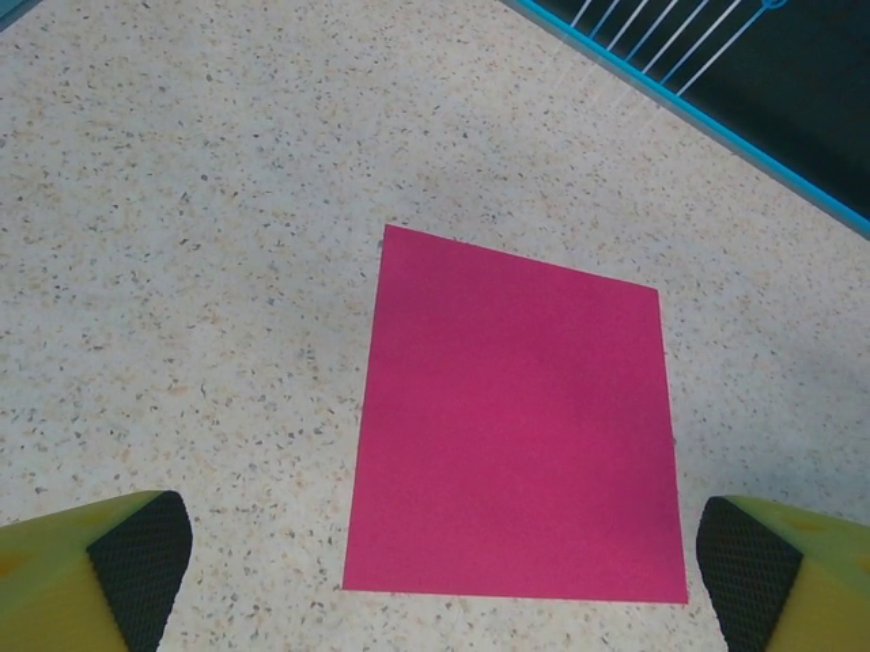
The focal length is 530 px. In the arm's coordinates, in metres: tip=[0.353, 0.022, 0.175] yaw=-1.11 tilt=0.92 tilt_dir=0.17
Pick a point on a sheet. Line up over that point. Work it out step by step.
Sheet: pixel (517, 423)
Going straight down, the gripper lands at: (313, 532)
Error right in the image: about 0.103 m
Error up in the image: about 0.057 m
Image right, in the arm's axes = (cos(yaw), sin(yaw)) = (cos(-1.11), sin(-1.11)) = (0.445, -0.896)
Image up, in the arm's axes = (-sin(yaw), cos(yaw)) = (0.896, 0.445)
Move = error right * image right + error up * image up = 0.103 * (0.445, -0.896) + 0.057 * (0.896, 0.445) = (0.097, -0.067) m
Goal = tip + move = (0.353, 0.022) + (0.097, -0.067) = (0.450, -0.045) m
Length of the move = sqrt(0.097^2 + (-0.067)^2) = 0.118 m
Lined up already (within 0.02 m)? 0.118 >= 0.02, so no
